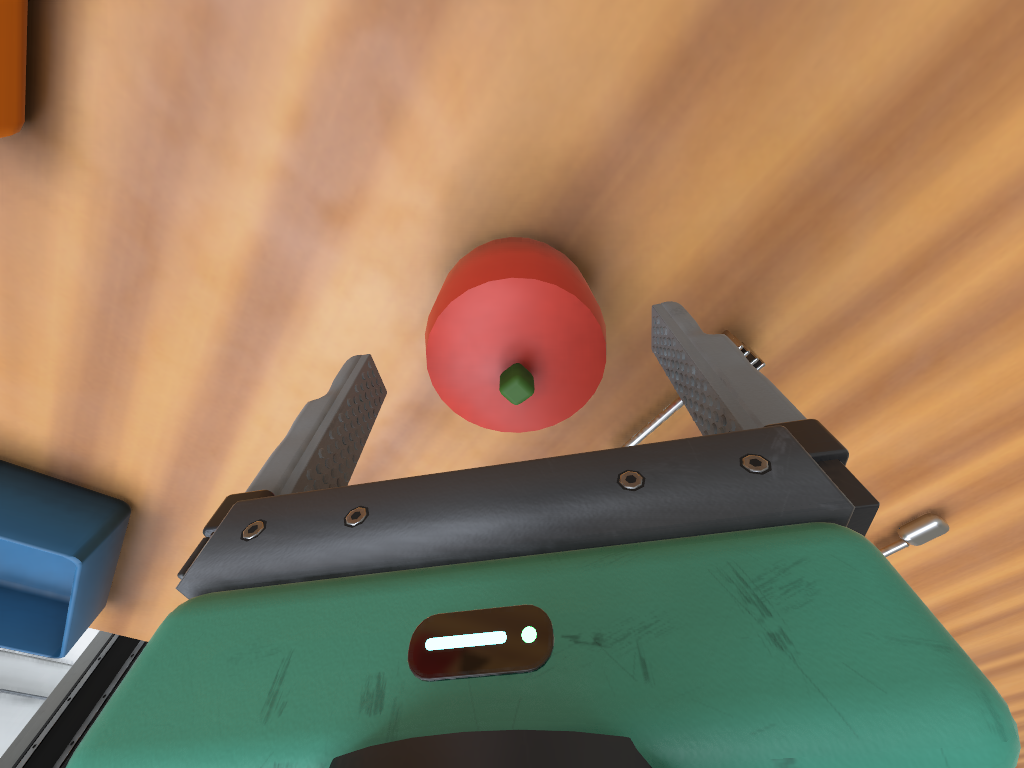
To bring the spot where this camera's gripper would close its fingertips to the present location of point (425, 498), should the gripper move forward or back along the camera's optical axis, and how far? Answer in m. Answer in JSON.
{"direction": "back", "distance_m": 0.088}

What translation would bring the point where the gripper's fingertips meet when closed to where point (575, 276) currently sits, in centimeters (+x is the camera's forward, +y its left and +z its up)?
(1.2, -2.8, 3.3)

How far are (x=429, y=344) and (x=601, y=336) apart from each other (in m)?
0.074

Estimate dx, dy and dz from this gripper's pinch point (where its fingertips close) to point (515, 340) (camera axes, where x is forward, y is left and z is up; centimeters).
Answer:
(0.1, -0.2, 0.4)

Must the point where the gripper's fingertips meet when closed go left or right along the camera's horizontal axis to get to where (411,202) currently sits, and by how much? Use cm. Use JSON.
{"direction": "left", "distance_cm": 4.9}

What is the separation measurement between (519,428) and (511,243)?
3.46 inches

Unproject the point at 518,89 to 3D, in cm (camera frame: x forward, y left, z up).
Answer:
(17.4, -0.3, 12.6)

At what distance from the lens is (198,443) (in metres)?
0.287

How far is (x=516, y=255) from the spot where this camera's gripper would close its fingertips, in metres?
0.043

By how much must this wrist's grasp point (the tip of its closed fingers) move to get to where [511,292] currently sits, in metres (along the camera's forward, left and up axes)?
(-0.004, 0.000, 0.023)

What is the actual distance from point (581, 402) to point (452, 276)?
83 mm

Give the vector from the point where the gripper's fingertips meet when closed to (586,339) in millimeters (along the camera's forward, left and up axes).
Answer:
(6, -32, 5)

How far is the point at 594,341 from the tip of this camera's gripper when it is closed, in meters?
0.037

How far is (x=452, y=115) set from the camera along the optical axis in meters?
0.179

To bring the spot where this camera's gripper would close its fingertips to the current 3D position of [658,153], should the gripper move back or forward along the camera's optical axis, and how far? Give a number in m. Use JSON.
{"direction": "forward", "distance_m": 0.024}

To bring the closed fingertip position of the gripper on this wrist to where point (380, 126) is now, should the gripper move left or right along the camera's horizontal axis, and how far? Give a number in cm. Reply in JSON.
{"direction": "left", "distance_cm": 5.8}

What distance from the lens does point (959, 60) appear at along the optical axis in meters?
0.169

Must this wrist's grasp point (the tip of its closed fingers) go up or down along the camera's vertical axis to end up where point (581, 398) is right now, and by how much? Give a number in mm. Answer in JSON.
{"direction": "down", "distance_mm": 20}

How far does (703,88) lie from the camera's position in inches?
6.86

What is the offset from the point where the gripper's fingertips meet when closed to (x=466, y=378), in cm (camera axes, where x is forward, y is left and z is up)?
(1.2, 1.9, -1.1)
